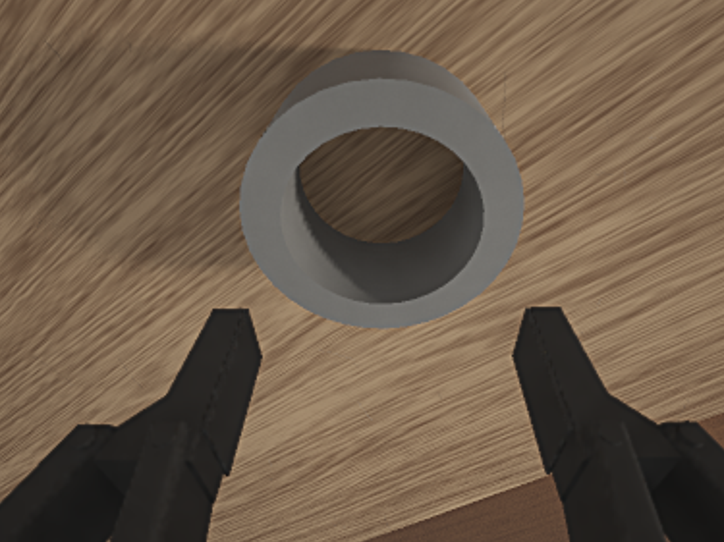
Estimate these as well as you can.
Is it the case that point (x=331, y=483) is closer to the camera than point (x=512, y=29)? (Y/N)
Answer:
N
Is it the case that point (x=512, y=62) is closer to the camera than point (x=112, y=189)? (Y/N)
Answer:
Y
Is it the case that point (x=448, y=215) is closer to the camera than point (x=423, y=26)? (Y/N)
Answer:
N
